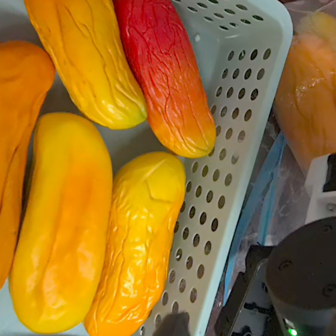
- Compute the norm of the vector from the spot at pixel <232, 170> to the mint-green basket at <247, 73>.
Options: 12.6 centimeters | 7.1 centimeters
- 7.1 centimeters
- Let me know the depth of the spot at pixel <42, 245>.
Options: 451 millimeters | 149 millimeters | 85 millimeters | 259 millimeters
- 259 millimeters
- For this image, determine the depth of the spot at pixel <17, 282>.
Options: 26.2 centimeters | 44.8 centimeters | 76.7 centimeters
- 26.2 centimeters
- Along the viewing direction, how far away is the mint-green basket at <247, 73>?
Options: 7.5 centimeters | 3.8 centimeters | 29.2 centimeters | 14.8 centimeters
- 29.2 centimeters
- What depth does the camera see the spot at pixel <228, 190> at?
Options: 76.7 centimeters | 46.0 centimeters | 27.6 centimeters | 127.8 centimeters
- 27.6 centimeters
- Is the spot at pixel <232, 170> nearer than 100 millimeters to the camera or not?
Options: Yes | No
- No
